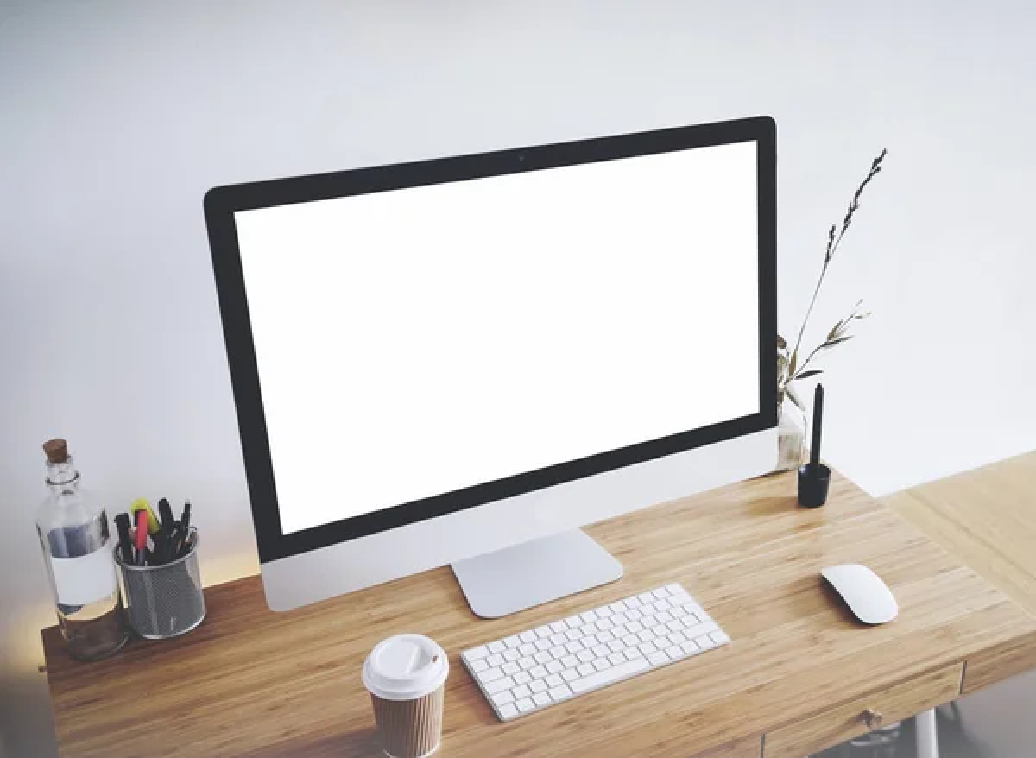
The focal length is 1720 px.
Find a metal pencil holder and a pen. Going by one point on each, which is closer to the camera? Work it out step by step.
Metal pencil holder: pixel (164, 596), depth ~ 195.2 cm
Pen: pixel (817, 425), depth ~ 216.7 cm
Comparison: 195.2 < 216.7
Closer: metal pencil holder
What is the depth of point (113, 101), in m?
1.924
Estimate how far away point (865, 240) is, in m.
2.453
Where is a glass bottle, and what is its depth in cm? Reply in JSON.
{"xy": [80, 560], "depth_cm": 193.5}
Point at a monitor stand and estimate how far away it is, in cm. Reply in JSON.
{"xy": [534, 574], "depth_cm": 203.3}
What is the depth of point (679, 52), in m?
2.218
